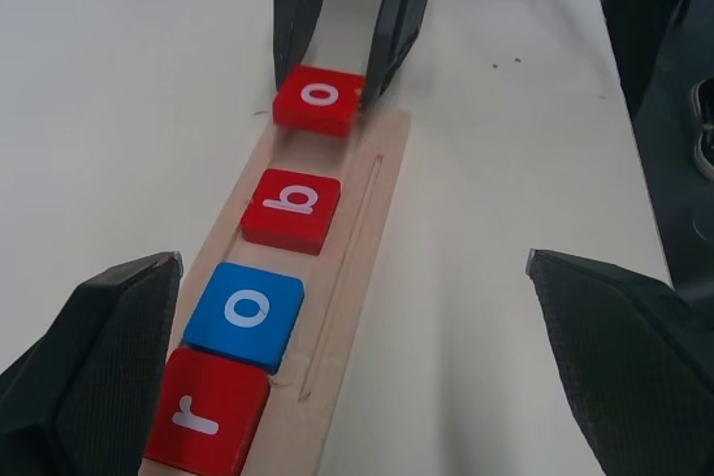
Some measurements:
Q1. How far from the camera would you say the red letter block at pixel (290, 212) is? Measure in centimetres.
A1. That's 18 centimetres.

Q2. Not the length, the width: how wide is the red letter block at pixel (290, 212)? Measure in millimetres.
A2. 29 millimetres wide.

